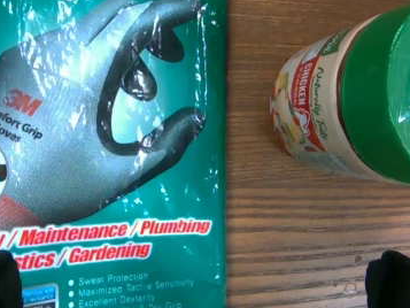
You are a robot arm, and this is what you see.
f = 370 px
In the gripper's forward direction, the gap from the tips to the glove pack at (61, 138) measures 2.7in.
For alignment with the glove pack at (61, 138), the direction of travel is left.
